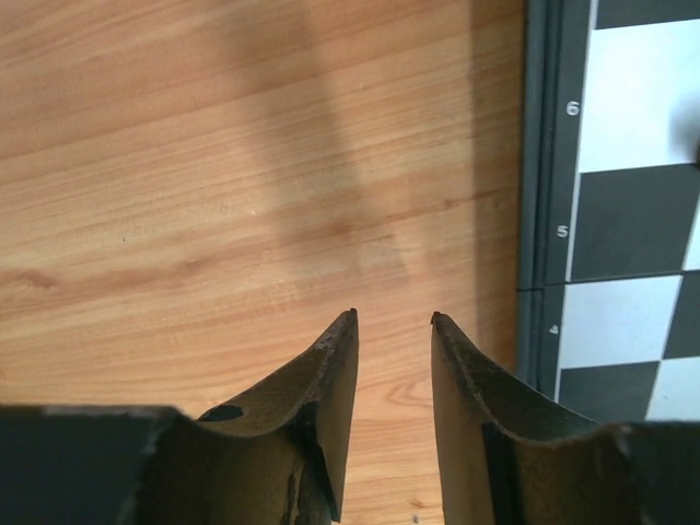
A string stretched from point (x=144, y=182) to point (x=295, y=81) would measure 2.3 inches.
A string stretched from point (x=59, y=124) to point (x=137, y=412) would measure 5.6 inches.
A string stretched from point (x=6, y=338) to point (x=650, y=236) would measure 9.2 inches.
